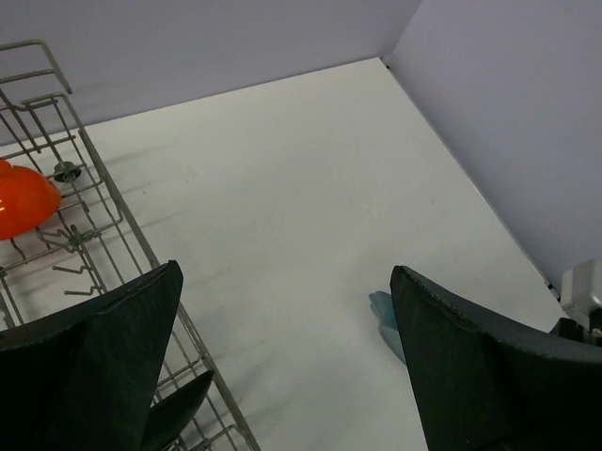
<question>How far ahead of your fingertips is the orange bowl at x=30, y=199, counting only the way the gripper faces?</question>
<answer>206 millimetres more.</answer>
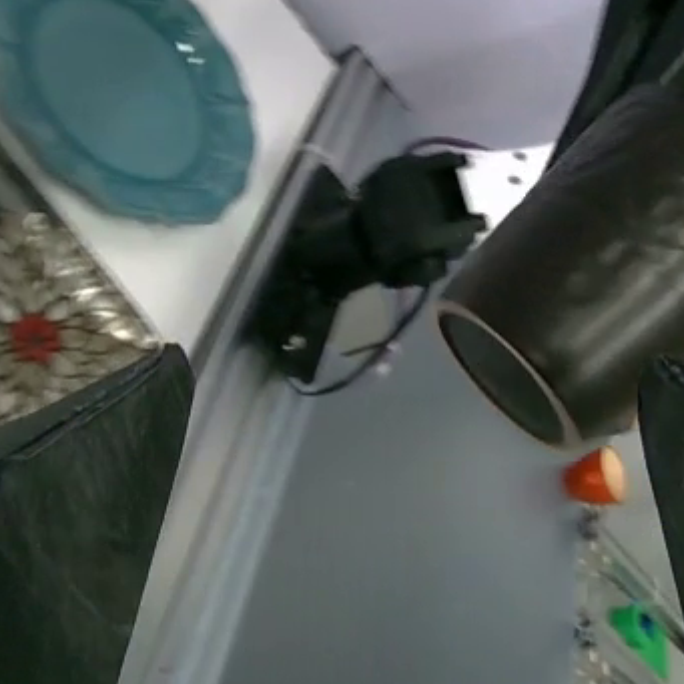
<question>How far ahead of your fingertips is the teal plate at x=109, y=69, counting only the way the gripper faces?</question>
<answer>342 millimetres more.</answer>
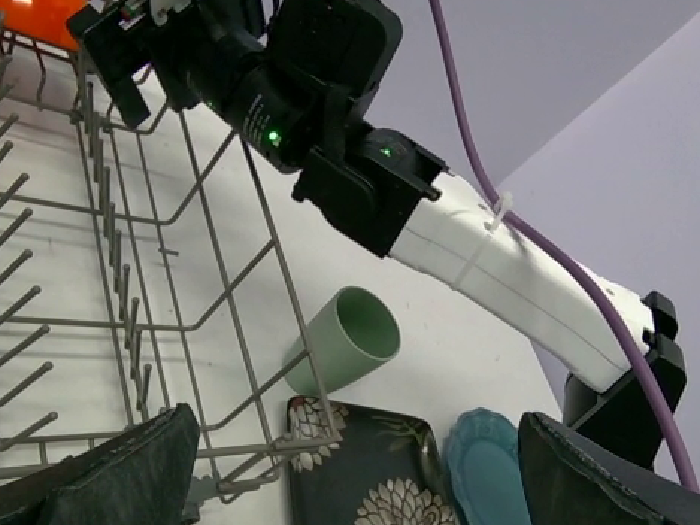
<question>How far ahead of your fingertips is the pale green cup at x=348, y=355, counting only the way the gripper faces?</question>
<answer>242 millimetres more.</answer>
